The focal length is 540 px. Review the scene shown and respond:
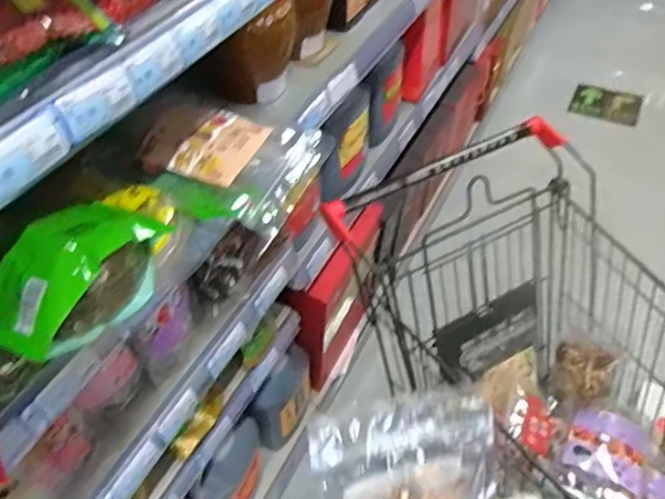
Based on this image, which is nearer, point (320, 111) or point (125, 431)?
point (125, 431)

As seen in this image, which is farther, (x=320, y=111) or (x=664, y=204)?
(x=664, y=204)

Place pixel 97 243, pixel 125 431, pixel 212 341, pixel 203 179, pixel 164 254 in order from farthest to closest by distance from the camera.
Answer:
pixel 212 341 → pixel 125 431 → pixel 203 179 → pixel 164 254 → pixel 97 243

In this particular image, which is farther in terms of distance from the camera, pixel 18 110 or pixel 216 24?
pixel 216 24

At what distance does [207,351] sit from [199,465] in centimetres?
24.4

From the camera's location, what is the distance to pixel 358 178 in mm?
1315

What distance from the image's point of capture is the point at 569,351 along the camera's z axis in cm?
112.6

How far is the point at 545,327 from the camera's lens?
116.2 cm

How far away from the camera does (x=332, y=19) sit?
3.237 feet

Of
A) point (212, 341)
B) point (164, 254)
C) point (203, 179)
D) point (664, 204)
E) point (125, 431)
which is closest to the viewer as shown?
point (164, 254)

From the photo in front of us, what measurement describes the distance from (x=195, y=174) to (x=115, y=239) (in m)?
0.231

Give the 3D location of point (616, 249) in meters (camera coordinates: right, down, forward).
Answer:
(0.490, 0.000, 1.012)

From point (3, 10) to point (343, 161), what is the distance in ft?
2.664

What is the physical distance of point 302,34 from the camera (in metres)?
0.938

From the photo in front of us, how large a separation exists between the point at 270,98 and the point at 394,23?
398 mm

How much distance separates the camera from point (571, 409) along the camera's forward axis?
1.083 m

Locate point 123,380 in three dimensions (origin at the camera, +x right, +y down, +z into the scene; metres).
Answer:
(-0.290, 0.182, 0.729)

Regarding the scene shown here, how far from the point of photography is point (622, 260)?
3.293ft

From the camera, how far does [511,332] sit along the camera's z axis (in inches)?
42.83

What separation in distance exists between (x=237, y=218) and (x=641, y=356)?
31.94 inches

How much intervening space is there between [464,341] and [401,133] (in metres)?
0.654

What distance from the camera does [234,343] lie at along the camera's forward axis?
0.876 metres

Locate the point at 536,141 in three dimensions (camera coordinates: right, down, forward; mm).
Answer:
(375, -202, 1058)
